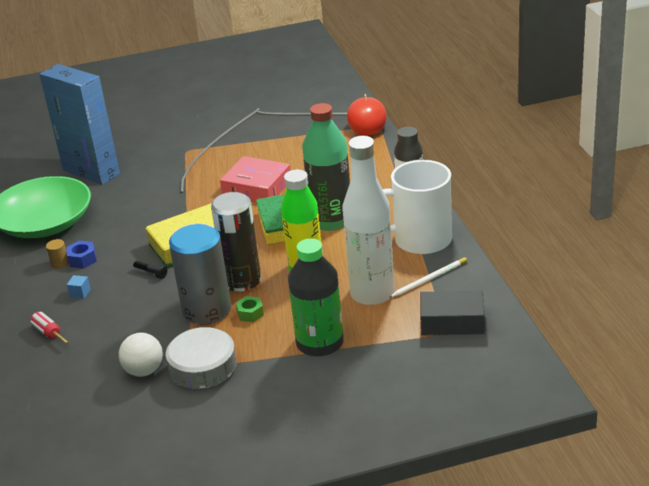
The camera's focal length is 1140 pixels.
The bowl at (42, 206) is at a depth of 1.78 m.
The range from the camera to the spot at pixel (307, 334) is 1.42 m.
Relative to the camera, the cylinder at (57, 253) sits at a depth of 1.63 m.
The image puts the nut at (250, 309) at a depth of 1.50 m.
